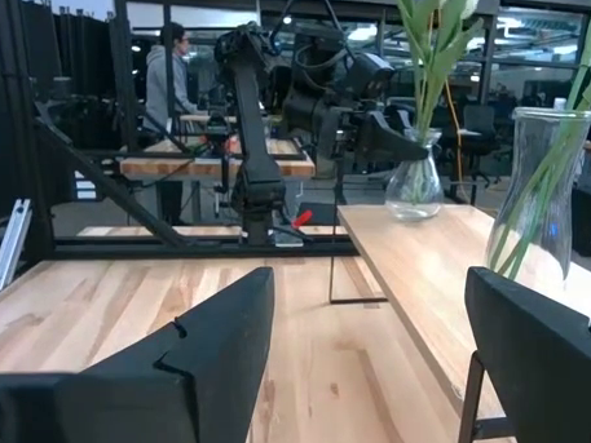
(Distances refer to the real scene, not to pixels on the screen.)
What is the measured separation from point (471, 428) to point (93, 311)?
0.53 m

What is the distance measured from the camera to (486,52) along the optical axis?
13.739 feet

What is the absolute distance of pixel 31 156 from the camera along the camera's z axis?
2.285 feet

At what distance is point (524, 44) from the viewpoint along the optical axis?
4120 mm

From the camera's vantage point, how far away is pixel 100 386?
0.147ft

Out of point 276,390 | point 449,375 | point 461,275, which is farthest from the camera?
point 276,390

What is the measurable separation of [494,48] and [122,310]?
4695mm

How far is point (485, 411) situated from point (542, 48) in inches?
197.57

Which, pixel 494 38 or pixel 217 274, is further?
pixel 494 38

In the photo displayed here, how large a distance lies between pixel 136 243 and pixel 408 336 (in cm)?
51.2

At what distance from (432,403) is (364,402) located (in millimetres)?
69

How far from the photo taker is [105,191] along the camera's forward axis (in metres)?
0.72

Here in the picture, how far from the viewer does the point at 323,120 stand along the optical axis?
0.47 metres

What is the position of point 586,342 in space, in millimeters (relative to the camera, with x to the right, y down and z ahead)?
(45, 19, 61)

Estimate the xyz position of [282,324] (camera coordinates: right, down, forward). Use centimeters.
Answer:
(-1.5, 13.4, 55.4)

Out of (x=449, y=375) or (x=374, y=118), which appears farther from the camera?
(x=374, y=118)

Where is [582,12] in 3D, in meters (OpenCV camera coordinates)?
(2.946, -2.155, 3.953)

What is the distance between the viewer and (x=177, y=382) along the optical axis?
0.06 m

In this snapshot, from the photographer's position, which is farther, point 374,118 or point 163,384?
point 374,118

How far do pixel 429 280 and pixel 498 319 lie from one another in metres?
0.27

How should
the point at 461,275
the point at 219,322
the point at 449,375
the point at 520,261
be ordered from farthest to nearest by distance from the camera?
the point at 461,275 > the point at 520,261 > the point at 449,375 > the point at 219,322

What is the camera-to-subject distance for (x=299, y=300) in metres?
0.62

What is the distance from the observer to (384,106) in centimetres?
46.8
